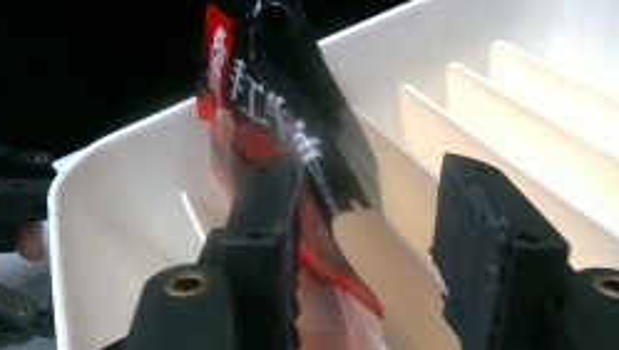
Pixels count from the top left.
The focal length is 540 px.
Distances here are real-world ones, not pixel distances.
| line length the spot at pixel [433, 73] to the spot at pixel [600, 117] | 71mm |
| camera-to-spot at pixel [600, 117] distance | 202mm |
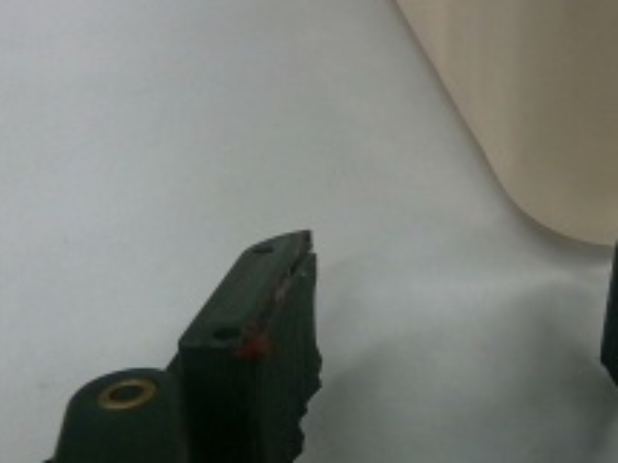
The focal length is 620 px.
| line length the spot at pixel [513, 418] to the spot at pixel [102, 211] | 98mm |
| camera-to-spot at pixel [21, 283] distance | 138mm |
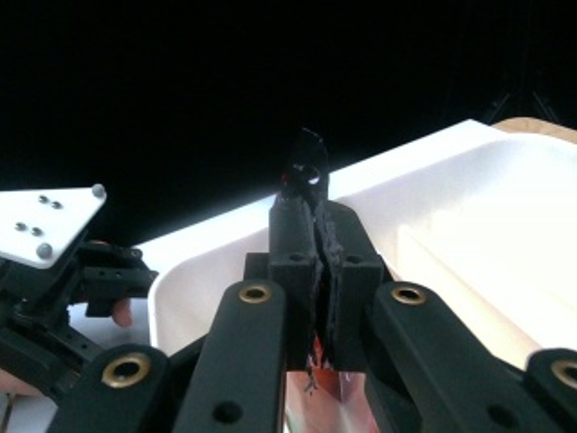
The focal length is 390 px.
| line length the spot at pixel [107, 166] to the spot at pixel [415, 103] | 986mm |
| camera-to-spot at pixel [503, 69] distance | 1283mm |
